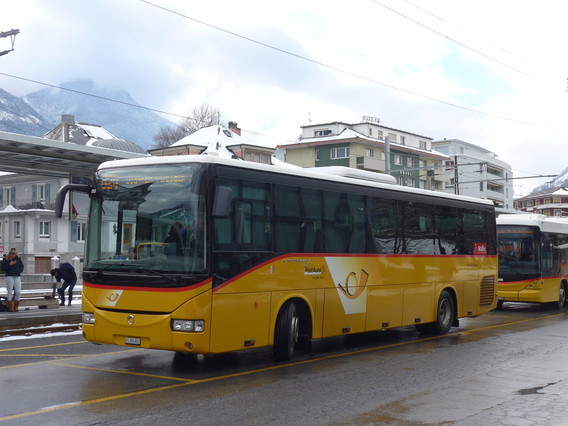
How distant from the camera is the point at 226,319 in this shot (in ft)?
30.3

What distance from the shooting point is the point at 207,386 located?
28.0 feet

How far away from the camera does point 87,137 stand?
7231 centimetres

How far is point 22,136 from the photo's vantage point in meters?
15.9

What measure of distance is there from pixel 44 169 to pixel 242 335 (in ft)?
38.8

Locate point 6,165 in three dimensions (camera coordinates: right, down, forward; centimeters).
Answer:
(-746, -128, 1806)

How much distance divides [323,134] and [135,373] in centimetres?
7047

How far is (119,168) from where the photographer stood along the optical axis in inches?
389

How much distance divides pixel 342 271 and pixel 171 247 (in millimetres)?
3602

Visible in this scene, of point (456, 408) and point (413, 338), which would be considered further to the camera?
point (413, 338)

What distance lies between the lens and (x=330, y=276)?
11.3 metres

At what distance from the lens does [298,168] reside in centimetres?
1155

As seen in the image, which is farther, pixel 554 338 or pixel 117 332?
pixel 554 338

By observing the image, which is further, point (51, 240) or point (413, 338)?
point (51, 240)

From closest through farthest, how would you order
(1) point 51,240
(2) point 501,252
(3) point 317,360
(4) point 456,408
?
(4) point 456,408 → (3) point 317,360 → (2) point 501,252 → (1) point 51,240

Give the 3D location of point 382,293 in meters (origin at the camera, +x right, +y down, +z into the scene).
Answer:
(1.86, 1.51, 12.62)

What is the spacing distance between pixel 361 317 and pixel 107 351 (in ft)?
14.9

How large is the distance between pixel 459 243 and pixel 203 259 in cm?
795

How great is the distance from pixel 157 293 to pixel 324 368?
9.25ft

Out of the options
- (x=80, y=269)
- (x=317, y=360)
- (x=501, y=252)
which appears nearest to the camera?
(x=317, y=360)

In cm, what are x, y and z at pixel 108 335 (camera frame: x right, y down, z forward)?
(-245, 171, 936)

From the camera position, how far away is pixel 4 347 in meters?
12.1

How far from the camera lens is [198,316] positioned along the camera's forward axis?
8.89 metres
